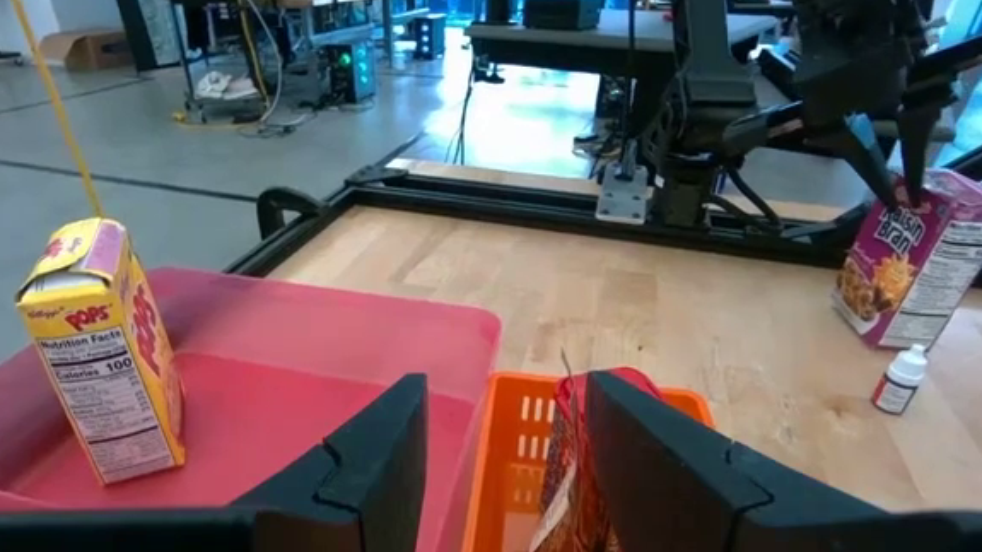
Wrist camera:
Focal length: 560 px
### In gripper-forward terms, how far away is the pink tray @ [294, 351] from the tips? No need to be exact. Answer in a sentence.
For the fingertips to be even with the pink tray @ [294, 351], the arm must advance 26 cm.

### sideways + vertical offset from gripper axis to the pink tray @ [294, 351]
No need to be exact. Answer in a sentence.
In the gripper's frame, pointing the fingers straight at the pink tray @ [294, 351] calls for a shift of 12 cm left and 12 cm down.

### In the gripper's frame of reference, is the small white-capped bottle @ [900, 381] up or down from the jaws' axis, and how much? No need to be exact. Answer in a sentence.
The TCP, moving up or down in the gripper's frame to center on the small white-capped bottle @ [900, 381], needs to go 11 cm down.

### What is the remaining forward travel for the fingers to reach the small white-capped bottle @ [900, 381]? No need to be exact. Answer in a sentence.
For the fingertips to be even with the small white-capped bottle @ [900, 381], the arm must advance 21 cm.

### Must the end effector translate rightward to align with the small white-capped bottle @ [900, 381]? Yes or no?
Yes

